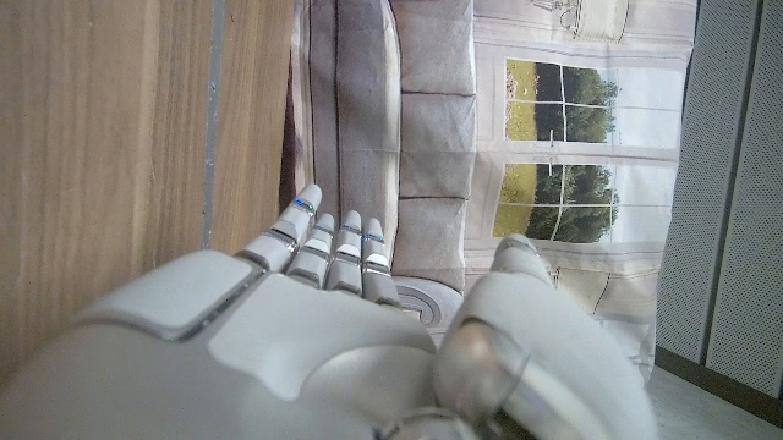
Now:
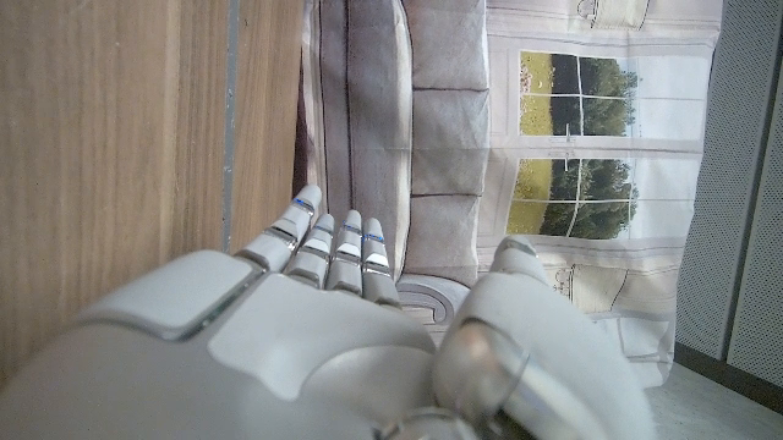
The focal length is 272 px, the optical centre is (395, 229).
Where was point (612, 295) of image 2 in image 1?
[595, 298]
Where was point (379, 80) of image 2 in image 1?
[368, 82]
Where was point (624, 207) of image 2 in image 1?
[606, 211]
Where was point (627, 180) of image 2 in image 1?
[608, 185]
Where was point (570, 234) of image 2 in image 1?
[554, 237]
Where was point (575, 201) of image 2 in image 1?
[559, 205]
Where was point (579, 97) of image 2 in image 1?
[562, 104]
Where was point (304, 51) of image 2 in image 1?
[293, 52]
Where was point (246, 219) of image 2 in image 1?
[229, 214]
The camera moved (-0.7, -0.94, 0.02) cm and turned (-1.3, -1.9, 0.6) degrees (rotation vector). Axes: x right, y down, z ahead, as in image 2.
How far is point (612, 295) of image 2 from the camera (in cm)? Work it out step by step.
Match in image 1: (595, 298)
Lens distortion: small
With the camera's turn undone = (595, 298) rotated by (1.3, 1.9, -0.6) degrees = (609, 291)
Shift in y = 291 − 295 = -4 px, too small to triangulate
Depth ≈ 61.5 cm
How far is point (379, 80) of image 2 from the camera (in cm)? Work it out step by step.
Match in image 1: (368, 82)
Lens distortion: small, but non-square pixels can throw off triangulation
Depth ≈ 49.2 cm
